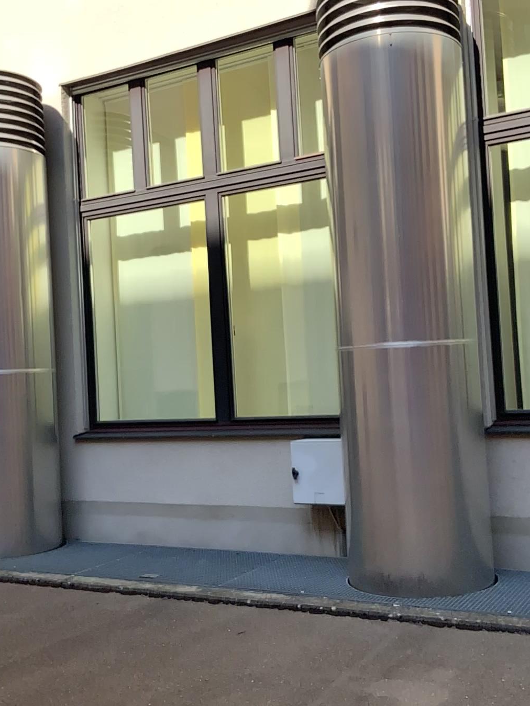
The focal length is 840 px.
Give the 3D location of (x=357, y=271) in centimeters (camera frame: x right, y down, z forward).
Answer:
(49, -43, 440)

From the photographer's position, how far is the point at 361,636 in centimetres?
388

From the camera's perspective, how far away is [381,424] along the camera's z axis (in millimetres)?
4373

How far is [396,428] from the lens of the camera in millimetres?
4360

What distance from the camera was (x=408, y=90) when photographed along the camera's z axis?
4428 millimetres

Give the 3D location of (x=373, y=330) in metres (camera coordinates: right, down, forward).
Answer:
(0.57, -0.12, 4.38)

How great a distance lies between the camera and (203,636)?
405 centimetres

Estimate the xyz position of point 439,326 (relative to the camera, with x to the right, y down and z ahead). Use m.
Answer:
(0.94, -0.14, 4.48)

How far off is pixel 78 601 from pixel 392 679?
208cm

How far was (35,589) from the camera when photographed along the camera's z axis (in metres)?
5.01

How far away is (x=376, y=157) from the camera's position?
4.39m

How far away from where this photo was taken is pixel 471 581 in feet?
15.0

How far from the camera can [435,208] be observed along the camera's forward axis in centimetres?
447
